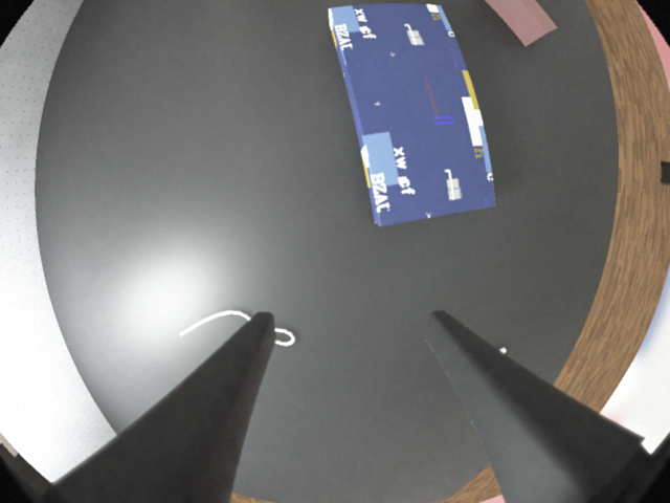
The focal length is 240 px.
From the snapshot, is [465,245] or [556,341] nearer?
[465,245]

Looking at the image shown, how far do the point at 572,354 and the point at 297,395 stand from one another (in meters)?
2.18

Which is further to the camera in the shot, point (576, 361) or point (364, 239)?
point (576, 361)

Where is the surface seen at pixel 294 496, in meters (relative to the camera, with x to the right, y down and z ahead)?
(-0.090, 0.545, 0.342)

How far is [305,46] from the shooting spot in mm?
156

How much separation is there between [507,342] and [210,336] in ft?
1.10

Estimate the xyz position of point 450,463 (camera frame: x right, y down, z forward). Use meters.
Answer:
(0.218, 0.399, 0.298)

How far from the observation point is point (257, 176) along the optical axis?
186 millimetres

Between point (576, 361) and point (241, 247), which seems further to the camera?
point (576, 361)

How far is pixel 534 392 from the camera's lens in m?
0.04

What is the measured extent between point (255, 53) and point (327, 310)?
0.24 m

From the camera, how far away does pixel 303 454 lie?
28.1 cm

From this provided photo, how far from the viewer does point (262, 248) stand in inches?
7.91

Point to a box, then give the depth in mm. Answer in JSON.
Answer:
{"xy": [412, 111], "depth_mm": 145}

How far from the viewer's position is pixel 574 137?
6.32 inches

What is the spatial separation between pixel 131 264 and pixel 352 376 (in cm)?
27.7

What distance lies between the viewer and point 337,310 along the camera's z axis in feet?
0.70

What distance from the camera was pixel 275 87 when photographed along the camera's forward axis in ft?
0.55
